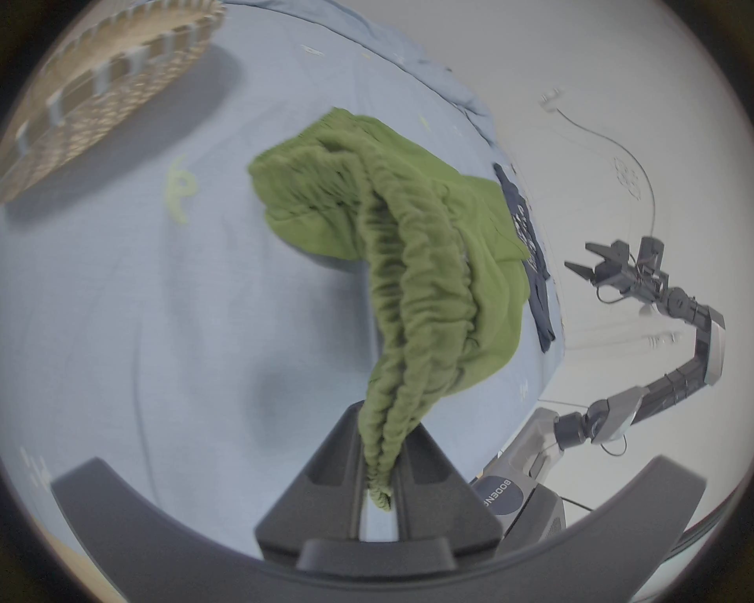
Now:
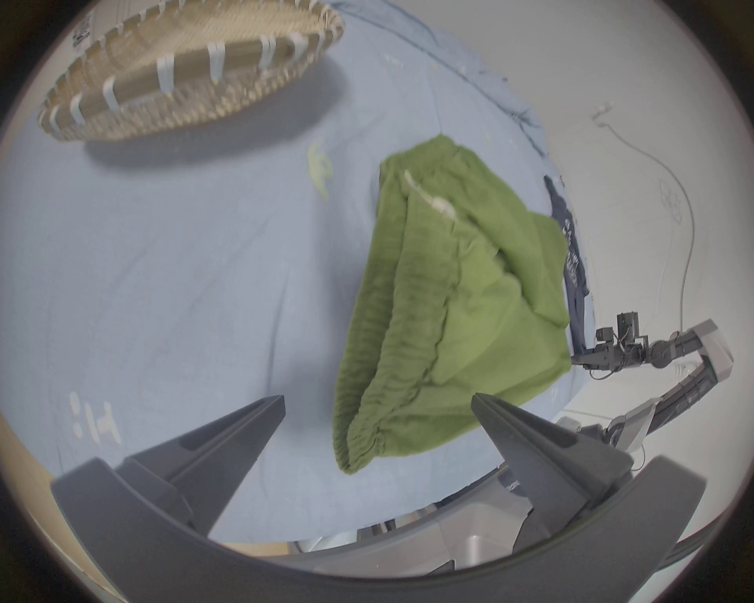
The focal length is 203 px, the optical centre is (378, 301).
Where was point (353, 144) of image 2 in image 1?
[230, 146]
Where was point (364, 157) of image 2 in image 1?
[242, 158]
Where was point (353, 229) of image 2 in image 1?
[217, 251]
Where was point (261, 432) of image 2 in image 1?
on the gripper
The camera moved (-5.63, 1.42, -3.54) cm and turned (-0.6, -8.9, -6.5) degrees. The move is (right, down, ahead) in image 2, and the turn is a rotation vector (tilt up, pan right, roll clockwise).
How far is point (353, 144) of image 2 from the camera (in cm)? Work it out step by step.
Same point in image 1: (230, 146)
Lens distortion: too large to triangulate
Depth: about 15.7 cm
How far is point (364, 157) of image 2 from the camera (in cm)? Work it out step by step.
Same point in image 1: (242, 158)
Lens distortion: too large to triangulate
Depth: about 16.0 cm
